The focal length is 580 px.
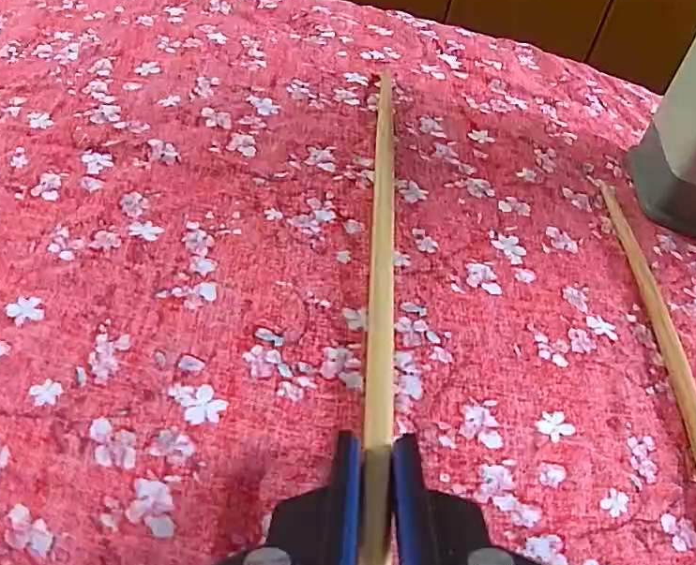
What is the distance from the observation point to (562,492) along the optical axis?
0.13 metres

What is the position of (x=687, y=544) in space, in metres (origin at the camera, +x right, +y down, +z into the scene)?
(0.088, 0.068, 0.120)

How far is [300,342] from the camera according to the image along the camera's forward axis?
143 mm

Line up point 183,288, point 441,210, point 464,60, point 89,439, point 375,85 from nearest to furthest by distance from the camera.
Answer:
point 89,439, point 183,288, point 441,210, point 375,85, point 464,60

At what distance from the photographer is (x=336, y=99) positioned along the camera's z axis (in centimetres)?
22.3

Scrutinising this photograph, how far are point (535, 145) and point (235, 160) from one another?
124mm

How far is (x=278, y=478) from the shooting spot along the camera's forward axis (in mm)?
119

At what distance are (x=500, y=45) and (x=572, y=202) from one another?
0.14m

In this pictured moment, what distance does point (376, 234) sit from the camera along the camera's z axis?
0.17 meters

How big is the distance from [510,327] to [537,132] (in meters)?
0.12

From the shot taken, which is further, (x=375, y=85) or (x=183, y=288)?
(x=375, y=85)

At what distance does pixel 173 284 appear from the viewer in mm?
148

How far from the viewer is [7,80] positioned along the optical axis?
0.20 meters

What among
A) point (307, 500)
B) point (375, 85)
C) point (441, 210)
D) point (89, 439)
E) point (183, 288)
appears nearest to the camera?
point (307, 500)

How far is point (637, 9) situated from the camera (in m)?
1.13

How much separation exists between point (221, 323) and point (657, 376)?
128 mm

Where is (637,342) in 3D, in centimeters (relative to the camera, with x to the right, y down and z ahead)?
(9.1, 1.8, 16.5)

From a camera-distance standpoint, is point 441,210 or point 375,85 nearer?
point 441,210

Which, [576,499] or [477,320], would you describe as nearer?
[576,499]

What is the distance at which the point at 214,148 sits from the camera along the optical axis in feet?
0.63

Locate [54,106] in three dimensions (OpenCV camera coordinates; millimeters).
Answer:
(-112, -68, 193)

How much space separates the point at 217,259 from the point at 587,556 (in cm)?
12.4

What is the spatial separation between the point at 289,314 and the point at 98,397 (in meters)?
0.05
